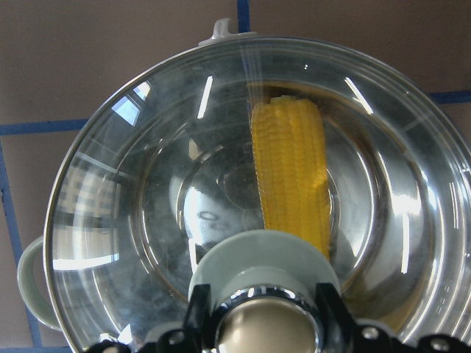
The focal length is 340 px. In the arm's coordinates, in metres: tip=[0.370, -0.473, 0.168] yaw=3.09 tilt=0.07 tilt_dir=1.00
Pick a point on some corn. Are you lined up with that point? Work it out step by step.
Corn: at (288, 143)
Going straight down, the gripper lands at: (263, 301)
Gap right in the image ≈ 0.019 m
Gap up in the image ≈ 0.071 m
Image right, in the arm's axes = (cos(yaw), sin(yaw)) = (cos(3.09), sin(3.09)) = (-0.999, 0.052)
Image up, in the arm's axes = (-sin(yaw), cos(yaw)) = (-0.052, -0.999)
Move = gap right × image right + gap up × image up = 0.019 × (-0.999, 0.052) + 0.071 × (-0.052, -0.999) = (-0.023, -0.070) m
Goal = tip + move = (0.370, -0.473) + (-0.023, -0.070) = (0.347, -0.543) m
Distance to move = √((-0.023)² + (-0.070)²) = 0.074 m
Lined up (within 0.02 m)? 0.074 ≥ 0.02, so no
